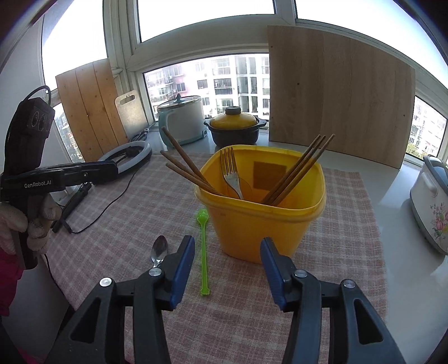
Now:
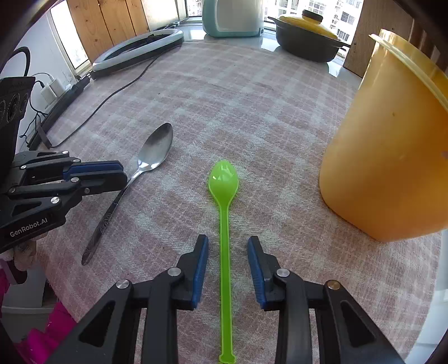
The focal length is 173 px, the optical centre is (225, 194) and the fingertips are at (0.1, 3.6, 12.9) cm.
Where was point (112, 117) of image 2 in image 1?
[114, 219]
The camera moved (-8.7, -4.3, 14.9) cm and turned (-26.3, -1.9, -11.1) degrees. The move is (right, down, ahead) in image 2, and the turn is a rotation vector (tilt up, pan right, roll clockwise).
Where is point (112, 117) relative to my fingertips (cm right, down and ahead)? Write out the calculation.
Same point in image 1: (114, 219)
Lens distortion: too large to triangulate
Depth ≈ 18.7 cm
Right of the camera ≈ -15.9 cm
Down from the camera ≈ -10.9 cm
Offset = (right, down, depth) − fingertips = (-15.9, -10.9, 18.7) − (0.1, 3.6, 12.9) = (-16.0, -14.5, 5.8) cm
Between the fingers? no
